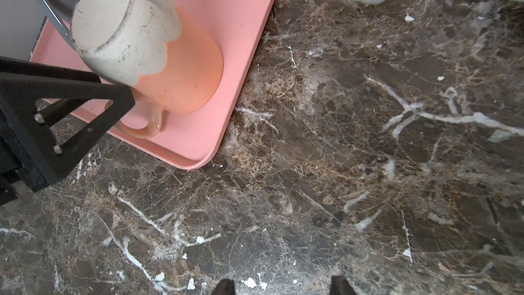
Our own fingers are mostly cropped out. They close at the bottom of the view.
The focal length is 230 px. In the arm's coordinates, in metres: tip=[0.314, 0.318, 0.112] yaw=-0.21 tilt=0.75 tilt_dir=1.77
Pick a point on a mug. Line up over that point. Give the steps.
Mug: at (141, 43)
Spot straight below the gripper: (322, 251)
Gap right in the picture ≈ -0.114 m
Gap up in the picture ≈ 0.145 m
Picture right, in the arm's axes = (cos(yaw), sin(yaw)) = (cos(-0.21), sin(-0.21)) = (0.978, -0.208)
Picture up, in the arm's axes = (-sin(yaw), cos(yaw)) = (0.208, 0.978)
Move = gap right × picture right + gap up × picture up = -0.114 × (0.978, -0.208) + 0.145 × (0.208, 0.978) = (-0.081, 0.166) m
New position = tip + move = (0.314, 0.318) + (-0.081, 0.166) = (0.233, 0.484) m
Length of the move = √((-0.081)² + 0.166²) = 0.185 m
Lined up to begin with (within 0.02 m)? 0.185 ≥ 0.02, so no
